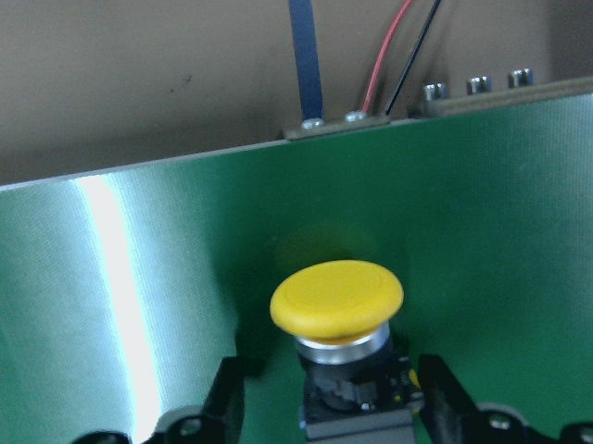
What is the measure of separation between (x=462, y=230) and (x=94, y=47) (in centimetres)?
17.7

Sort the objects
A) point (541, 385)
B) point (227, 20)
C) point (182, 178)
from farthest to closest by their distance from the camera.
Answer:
1. point (227, 20)
2. point (541, 385)
3. point (182, 178)

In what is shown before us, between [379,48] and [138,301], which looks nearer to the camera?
[138,301]

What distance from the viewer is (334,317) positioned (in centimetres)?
11.9

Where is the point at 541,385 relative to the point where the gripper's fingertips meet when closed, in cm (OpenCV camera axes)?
(8.0, 0.4, 0.2)

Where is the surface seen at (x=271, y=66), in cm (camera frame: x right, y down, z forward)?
(-1.3, -7.2, 19.8)

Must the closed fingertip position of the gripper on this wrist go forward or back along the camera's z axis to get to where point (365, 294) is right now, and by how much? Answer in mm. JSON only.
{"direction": "back", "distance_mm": 37}

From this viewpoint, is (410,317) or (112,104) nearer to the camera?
(410,317)

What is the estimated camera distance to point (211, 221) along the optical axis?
0.145 m

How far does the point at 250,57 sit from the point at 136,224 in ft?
0.322

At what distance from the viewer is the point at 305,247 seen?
147 mm

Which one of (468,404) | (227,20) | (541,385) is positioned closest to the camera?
(468,404)

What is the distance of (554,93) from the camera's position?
0.449 ft

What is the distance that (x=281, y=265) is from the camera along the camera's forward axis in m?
0.149

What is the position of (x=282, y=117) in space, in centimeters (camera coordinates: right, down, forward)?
(-0.8, -5.0, 20.3)

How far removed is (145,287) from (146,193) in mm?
33

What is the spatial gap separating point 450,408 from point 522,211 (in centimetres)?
7.1

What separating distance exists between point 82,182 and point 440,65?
160 millimetres

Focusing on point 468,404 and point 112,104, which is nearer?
point 468,404

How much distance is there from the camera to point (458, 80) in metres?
0.201

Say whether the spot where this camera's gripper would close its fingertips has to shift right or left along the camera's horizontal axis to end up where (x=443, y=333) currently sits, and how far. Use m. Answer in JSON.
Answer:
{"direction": "right", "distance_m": 0.041}

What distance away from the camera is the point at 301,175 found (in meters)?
0.141

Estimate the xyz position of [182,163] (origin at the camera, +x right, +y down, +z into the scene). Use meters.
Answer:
(-0.037, -0.019, 0.139)

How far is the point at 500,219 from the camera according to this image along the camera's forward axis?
0.484 ft

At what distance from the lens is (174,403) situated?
6.30 inches

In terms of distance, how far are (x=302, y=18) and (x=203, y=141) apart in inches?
2.84

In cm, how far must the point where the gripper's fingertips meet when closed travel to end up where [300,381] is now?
1.1
